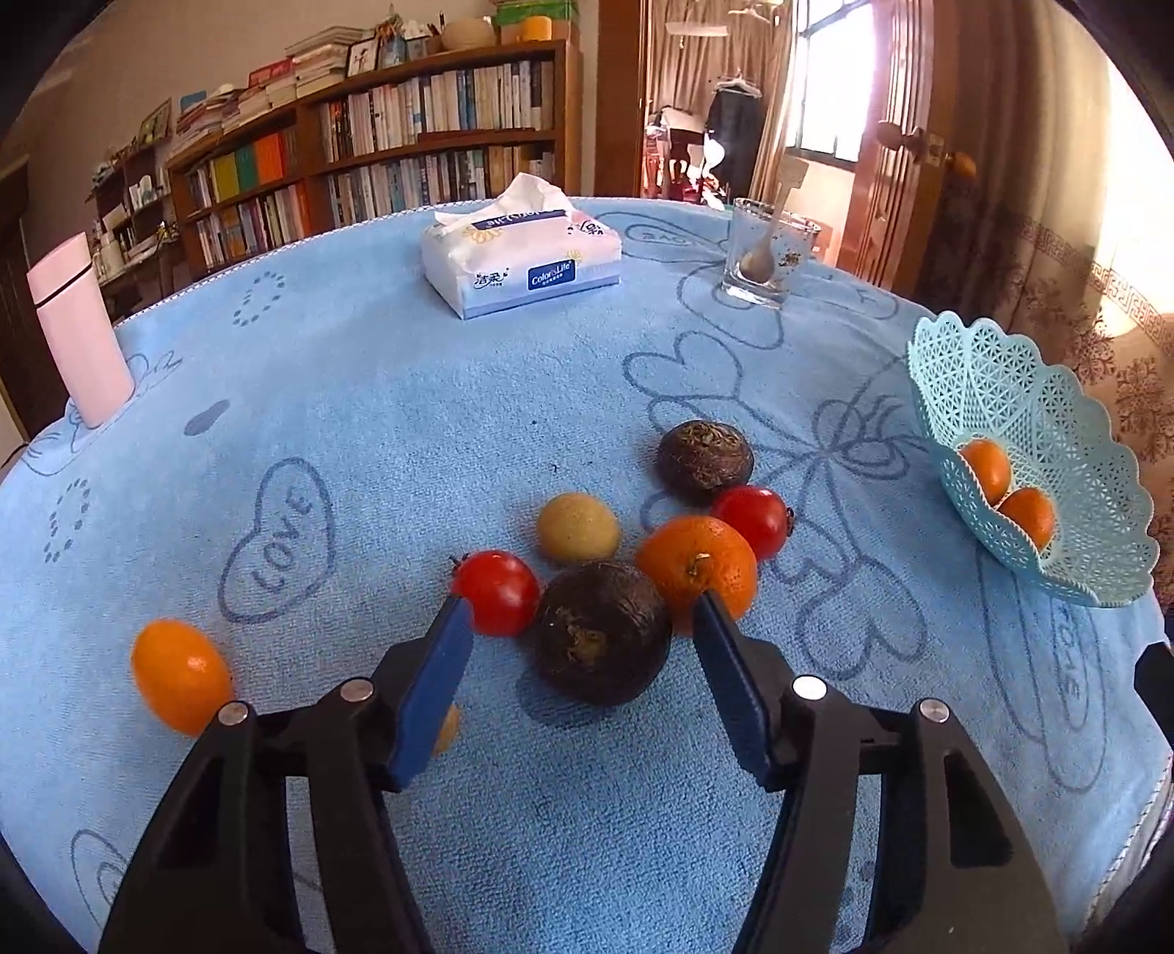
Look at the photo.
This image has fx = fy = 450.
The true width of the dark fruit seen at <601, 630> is 3.7 cm.
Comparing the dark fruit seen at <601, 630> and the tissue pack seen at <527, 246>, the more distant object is the tissue pack.
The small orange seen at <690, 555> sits 12.4 cm from the camera.
